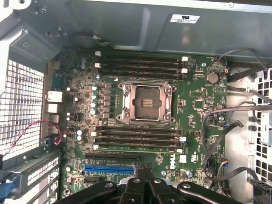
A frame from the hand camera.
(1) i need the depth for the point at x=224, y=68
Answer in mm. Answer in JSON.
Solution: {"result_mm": 285}
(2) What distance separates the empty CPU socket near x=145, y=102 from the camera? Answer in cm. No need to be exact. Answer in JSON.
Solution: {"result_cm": 29}
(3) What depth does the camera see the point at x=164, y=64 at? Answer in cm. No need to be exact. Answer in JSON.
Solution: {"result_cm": 30}
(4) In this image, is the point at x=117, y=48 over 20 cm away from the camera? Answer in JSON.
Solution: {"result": true}
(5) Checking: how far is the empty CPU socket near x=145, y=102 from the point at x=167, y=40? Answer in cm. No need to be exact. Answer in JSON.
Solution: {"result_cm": 11}
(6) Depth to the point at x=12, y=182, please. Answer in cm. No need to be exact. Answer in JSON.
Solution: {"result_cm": 18}
